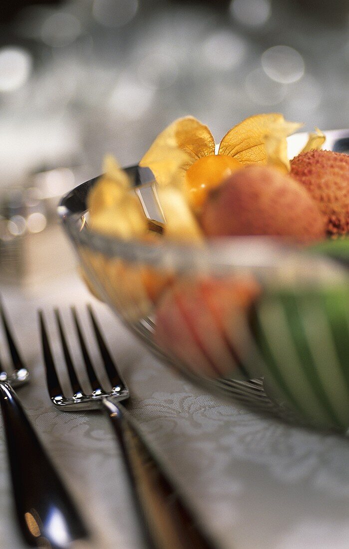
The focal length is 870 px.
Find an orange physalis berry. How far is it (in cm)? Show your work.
Location: (207, 176)
Opposite edges: (188, 195), (232, 156)
Apparent size = √((232 − 188)² + (195 − 156)²) = 59 px
Actual size ≈ 1.8 cm
Depth = focal length × actual size / apparent size = 870 × 1.8 / 59 = 26.5 cm
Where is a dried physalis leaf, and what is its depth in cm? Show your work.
Location: (116, 204)
Opposite edges: (105, 158), (126, 237)
Apparent size = √((126 − 105)² + (237 − 158)²) = 82 px
Actual size ≈ 2.2 cm
Depth = focal length × actual size / apparent size = 870 × 2.2 / 82 = 23.3 cm
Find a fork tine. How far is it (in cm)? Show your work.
Location: (49, 362)
Opposite edges: (39, 311), (55, 397)
Apparent size = √((55 − 39)² + (397 − 311)²) = 87 px
Actual size ≈ 2.8 cm
Depth = focal length × actual size / apparent size = 870 × 2.8 / 87 = 28.0 cm
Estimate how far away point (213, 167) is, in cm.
26.9
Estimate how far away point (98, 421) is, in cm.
25.1
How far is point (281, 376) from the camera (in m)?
0.214
